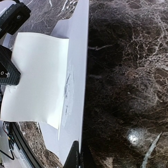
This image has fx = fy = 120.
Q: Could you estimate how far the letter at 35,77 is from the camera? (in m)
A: Looks like 0.148m.
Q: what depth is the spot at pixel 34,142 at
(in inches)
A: Its depth is about 8.6in.
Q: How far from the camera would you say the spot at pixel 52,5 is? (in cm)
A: 21.0cm from the camera.
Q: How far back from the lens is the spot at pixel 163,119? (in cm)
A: I'd estimate 8.1cm.
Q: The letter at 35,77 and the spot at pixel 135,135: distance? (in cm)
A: Roughly 13.4cm.
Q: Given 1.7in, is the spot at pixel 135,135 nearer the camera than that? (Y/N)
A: N
